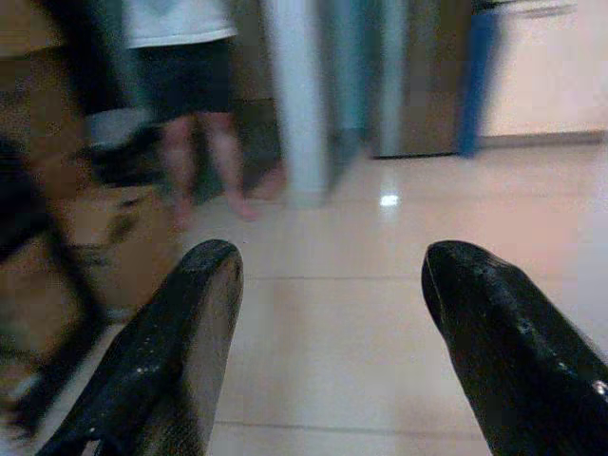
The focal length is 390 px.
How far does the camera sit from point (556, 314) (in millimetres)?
65

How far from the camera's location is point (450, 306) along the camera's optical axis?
0.088 meters

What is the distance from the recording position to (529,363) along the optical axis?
0.060m

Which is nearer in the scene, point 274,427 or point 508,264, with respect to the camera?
point 508,264

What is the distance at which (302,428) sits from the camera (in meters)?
0.859

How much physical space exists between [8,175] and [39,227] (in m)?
0.137

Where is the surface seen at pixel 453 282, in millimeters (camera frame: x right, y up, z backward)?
(33, -13, -85)

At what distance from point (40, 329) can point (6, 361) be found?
3.48 inches

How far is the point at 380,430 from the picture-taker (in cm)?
83.9

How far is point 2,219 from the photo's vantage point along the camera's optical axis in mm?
844

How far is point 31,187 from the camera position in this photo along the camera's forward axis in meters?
0.899

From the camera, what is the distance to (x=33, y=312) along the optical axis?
2.993ft

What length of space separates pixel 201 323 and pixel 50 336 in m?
1.108

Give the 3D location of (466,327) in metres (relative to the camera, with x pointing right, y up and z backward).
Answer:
(0.034, -0.022, -0.080)

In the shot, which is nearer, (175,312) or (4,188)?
(175,312)

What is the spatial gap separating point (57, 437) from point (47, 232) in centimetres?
106.4

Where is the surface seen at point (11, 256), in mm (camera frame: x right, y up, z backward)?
(-660, -74, -863)

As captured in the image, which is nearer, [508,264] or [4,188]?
[508,264]

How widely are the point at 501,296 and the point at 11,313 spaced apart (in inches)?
42.69

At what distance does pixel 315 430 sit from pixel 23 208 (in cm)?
83.9

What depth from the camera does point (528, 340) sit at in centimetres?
6.1
